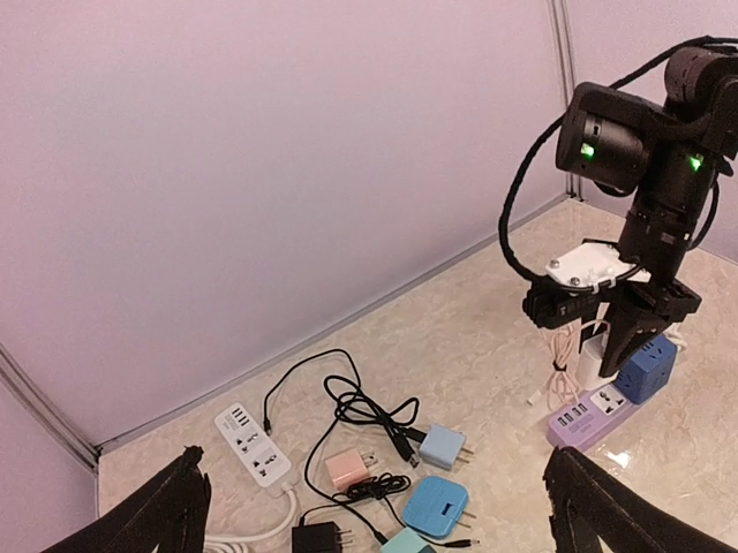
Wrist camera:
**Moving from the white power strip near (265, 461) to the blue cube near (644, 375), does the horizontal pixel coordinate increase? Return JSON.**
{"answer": "yes"}

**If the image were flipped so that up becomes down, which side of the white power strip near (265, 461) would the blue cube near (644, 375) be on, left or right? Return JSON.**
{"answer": "right"}

